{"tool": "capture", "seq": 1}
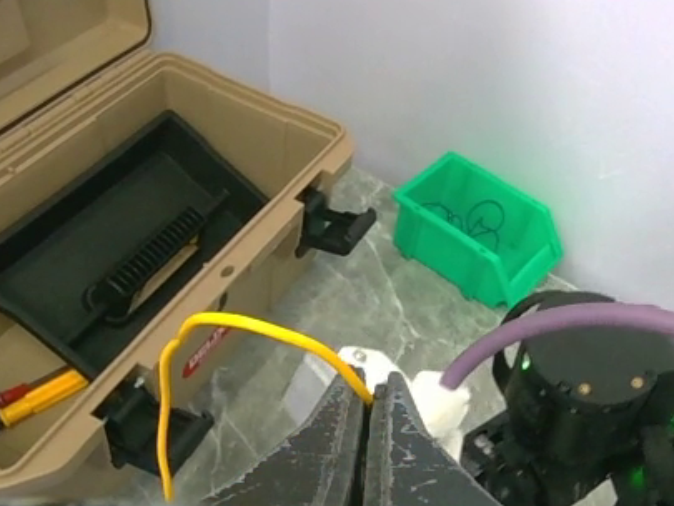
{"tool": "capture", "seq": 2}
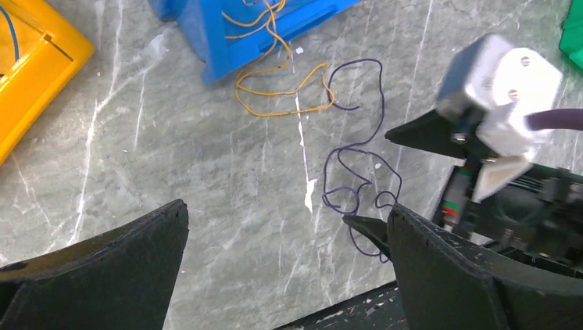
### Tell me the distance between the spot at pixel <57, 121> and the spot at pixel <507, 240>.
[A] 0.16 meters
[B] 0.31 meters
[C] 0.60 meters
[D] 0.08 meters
[B] 0.31 meters

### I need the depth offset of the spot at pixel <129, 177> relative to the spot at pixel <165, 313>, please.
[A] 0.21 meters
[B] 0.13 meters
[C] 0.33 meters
[B] 0.13 meters

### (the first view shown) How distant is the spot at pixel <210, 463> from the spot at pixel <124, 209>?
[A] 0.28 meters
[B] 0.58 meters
[A] 0.28 meters

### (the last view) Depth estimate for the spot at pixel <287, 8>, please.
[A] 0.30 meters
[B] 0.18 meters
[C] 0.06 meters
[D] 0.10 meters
[A] 0.30 meters

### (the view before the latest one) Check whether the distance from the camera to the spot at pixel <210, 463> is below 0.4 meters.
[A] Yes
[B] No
[B] No

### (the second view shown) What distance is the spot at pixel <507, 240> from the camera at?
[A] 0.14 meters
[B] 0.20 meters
[B] 0.20 meters

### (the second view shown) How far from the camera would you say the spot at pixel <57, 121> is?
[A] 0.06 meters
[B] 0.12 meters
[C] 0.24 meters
[C] 0.24 meters

